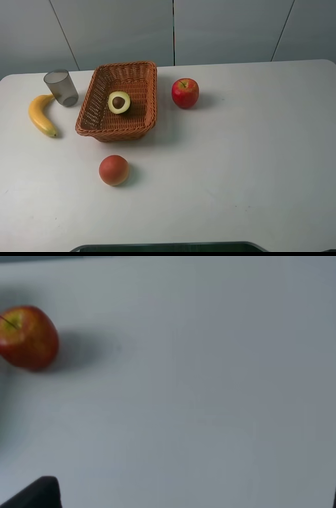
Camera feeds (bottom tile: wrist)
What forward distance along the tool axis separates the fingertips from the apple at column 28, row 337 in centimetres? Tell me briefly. 34.6 centimeters from the fingertips.
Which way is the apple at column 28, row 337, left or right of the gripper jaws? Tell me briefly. left
